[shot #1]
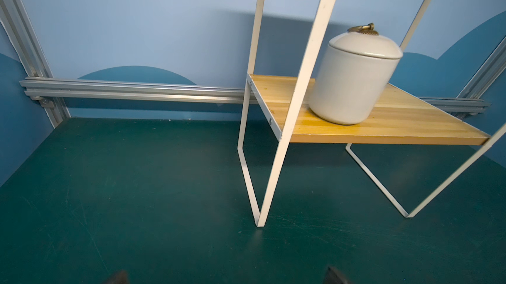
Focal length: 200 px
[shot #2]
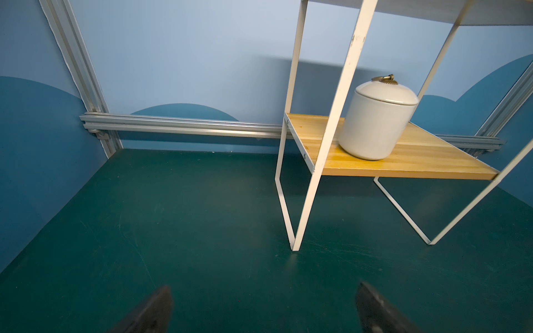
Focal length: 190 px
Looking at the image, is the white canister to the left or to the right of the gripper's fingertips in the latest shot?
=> right
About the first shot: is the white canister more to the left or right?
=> right
